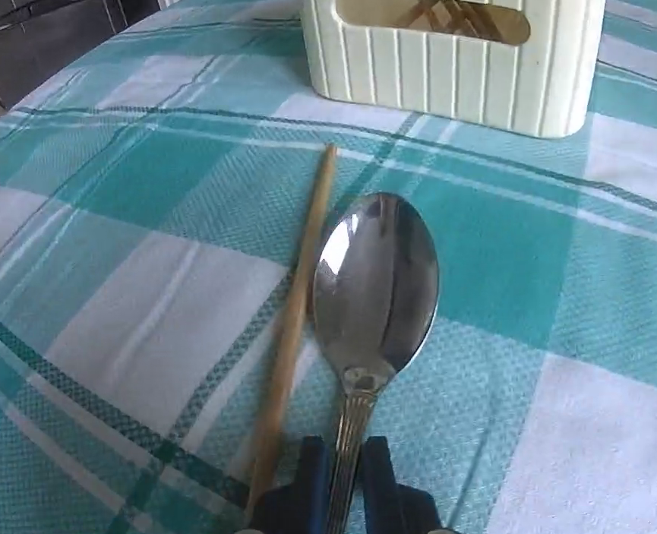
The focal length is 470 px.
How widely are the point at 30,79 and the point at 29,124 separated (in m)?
1.095

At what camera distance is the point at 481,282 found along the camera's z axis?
15.8 centimetres

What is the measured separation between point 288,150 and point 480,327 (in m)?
0.133

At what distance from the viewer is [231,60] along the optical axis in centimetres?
33.1

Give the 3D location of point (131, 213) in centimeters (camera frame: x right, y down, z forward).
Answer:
(-9.6, -2.8, 21.5)

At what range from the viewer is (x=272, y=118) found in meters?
0.256

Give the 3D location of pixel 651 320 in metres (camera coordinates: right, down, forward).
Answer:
(0.115, 0.016, 0.137)

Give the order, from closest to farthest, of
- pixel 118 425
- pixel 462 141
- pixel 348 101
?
pixel 118 425
pixel 462 141
pixel 348 101

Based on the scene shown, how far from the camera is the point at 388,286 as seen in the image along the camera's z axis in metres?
0.149

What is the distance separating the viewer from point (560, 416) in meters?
0.121

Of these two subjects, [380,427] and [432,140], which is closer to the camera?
[380,427]

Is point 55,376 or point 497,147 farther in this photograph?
point 497,147

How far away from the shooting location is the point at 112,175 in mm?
244

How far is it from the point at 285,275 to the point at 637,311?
130mm

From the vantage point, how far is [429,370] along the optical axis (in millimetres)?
138

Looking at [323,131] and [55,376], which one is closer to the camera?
[55,376]

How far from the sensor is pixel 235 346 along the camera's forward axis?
0.497 ft

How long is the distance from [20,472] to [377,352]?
133 millimetres

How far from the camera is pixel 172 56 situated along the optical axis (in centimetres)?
37.0

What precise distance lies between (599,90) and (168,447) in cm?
30.6

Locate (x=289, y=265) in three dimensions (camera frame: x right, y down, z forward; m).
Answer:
(-0.014, -0.001, 0.174)

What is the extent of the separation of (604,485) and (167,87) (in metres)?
0.351

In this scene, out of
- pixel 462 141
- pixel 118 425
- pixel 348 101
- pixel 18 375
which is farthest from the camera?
pixel 348 101
